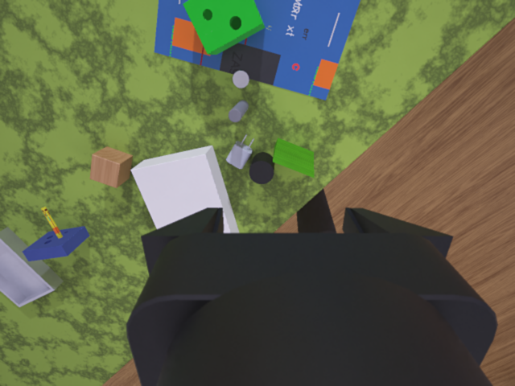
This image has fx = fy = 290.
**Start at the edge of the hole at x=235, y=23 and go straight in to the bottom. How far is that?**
Approx. 1.5cm

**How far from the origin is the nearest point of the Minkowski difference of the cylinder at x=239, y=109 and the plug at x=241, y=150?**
Approx. 3.3cm

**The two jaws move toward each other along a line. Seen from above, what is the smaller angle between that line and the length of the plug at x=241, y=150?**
Approx. 59°

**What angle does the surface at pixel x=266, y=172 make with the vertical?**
Approx. 90°

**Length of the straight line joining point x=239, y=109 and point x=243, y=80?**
Approx. 8.1cm

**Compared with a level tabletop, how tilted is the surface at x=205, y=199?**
Approx. 0°

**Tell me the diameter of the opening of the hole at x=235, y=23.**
Approx. 1.5cm

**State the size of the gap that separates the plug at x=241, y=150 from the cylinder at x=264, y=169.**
Approx. 0.7cm

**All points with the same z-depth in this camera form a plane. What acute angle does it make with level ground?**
Approx. 26°

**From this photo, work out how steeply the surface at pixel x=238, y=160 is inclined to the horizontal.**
Approx. 2°

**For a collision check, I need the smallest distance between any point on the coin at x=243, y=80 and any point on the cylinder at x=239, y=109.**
Approx. 1.7cm

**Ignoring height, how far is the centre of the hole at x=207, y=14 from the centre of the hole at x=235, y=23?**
Approx. 3.5cm

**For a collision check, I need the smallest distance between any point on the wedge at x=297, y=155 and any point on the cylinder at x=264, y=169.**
Approx. 1.5cm

